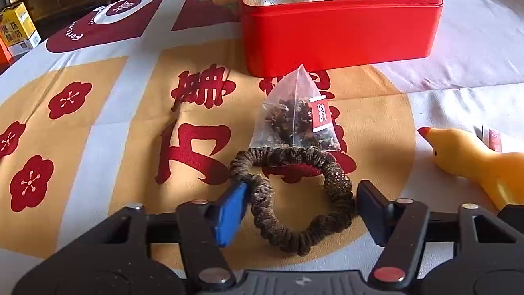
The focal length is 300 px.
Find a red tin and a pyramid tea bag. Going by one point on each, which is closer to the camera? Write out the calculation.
Red tin: pixel (341, 33), depth ≈ 22.6 cm
Pyramid tea bag: pixel (295, 117), depth ≈ 17.1 cm
Compare the depths: 17.1 < 22.6
Answer: pyramid tea bag
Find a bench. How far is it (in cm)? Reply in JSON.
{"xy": [485, 41], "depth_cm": 29.8}
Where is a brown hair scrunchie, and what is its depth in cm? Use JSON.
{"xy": [301, 233], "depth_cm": 13.9}
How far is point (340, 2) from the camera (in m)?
0.209
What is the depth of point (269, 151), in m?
0.172
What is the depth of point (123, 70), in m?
0.254
